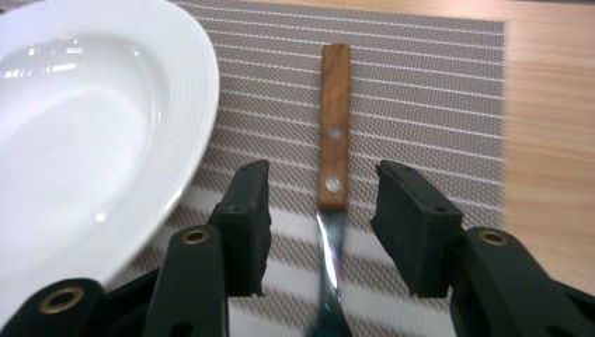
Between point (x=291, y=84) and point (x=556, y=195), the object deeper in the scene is point (x=291, y=84).
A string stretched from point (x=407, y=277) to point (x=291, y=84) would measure 5 inches.
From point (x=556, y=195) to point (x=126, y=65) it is 9 inches.
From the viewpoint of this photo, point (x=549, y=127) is 6 inches away.
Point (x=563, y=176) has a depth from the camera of 5 inches.
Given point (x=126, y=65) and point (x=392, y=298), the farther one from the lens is point (x=126, y=65).
